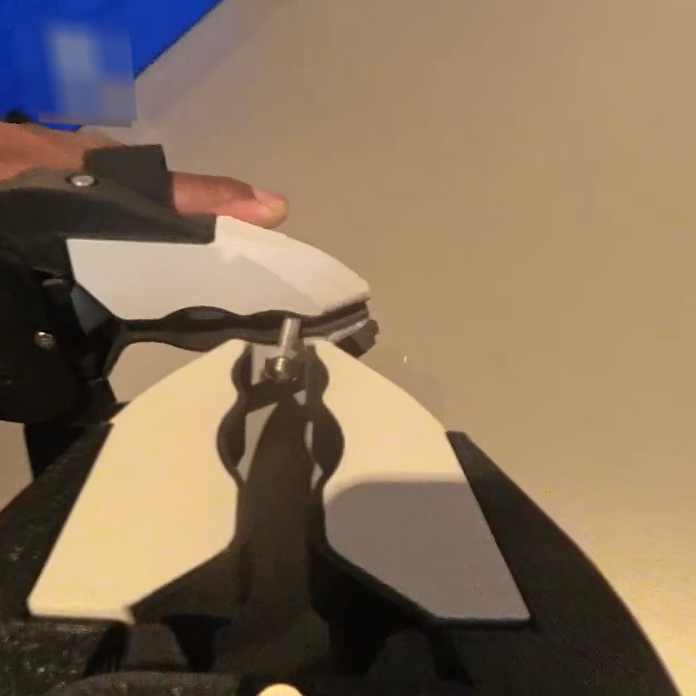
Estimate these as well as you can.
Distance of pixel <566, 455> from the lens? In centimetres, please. 15.1 cm
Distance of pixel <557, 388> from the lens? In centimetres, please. 16.2 cm
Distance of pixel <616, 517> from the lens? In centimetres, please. 13.9 cm
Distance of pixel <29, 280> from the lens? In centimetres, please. 12.6 cm
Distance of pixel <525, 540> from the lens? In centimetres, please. 7.4 cm
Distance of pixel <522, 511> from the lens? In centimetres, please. 7.9 cm
